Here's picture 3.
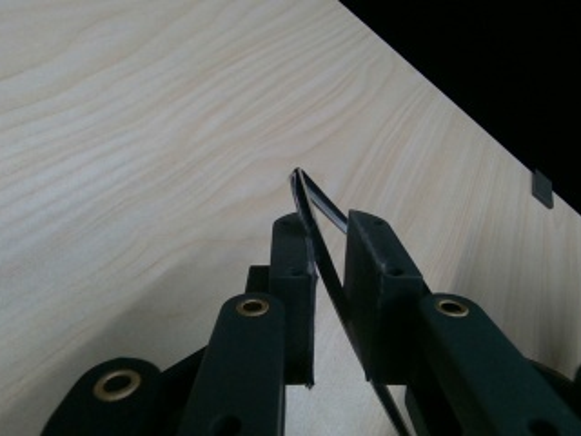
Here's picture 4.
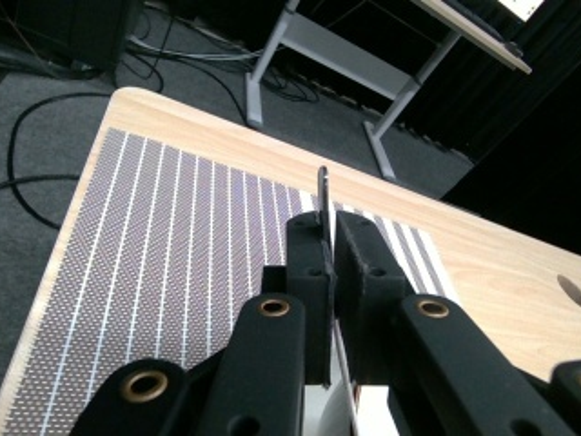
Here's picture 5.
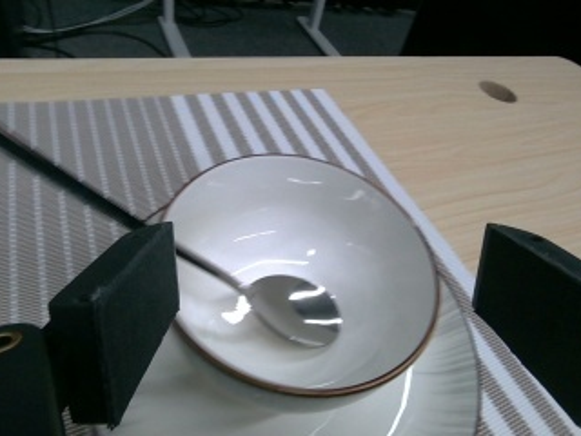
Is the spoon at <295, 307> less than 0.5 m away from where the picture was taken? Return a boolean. true
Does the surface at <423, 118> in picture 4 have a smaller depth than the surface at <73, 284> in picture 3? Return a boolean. false
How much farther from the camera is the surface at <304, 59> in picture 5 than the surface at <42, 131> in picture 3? 0.284 m
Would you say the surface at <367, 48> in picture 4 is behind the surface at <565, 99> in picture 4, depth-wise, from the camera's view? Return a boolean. true
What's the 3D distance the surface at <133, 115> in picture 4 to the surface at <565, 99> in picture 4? approx. 1.572 m
